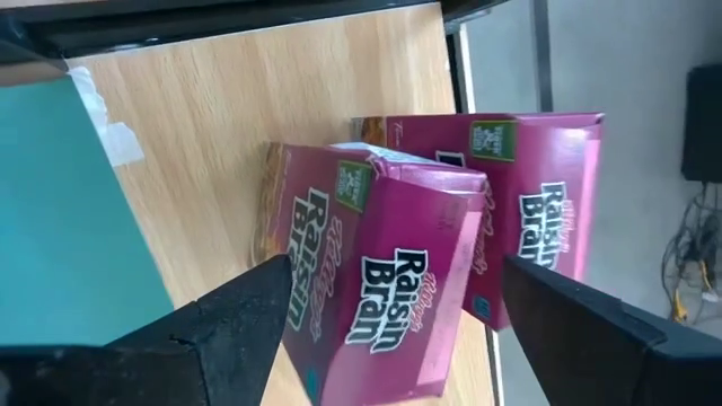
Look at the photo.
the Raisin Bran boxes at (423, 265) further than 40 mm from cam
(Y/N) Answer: Y
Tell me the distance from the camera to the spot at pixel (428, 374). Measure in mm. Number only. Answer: 110
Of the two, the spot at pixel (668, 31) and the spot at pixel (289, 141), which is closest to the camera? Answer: spot at pixel (289, 141)
